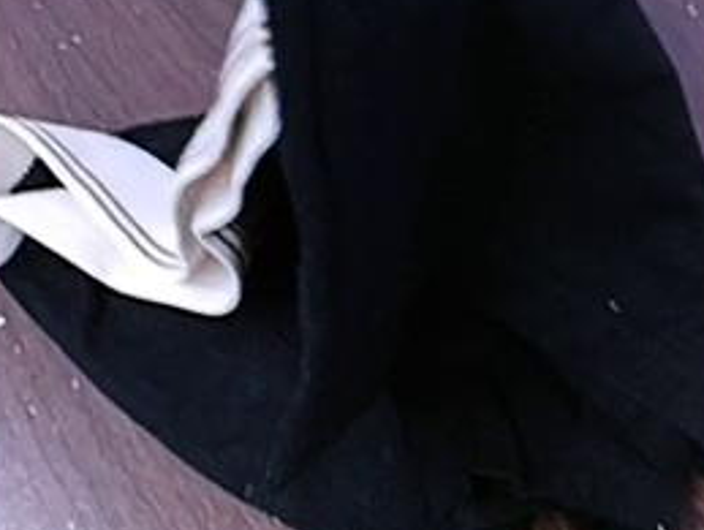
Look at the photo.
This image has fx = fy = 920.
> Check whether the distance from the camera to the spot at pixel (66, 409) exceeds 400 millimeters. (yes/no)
No
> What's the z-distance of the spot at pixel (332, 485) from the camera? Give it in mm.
233 millimeters
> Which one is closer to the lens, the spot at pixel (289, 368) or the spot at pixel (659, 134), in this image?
The spot at pixel (659, 134)
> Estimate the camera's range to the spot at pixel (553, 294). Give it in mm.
231 millimeters
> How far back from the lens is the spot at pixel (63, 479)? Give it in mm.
245 millimeters
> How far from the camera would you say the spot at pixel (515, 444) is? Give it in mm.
230 millimeters
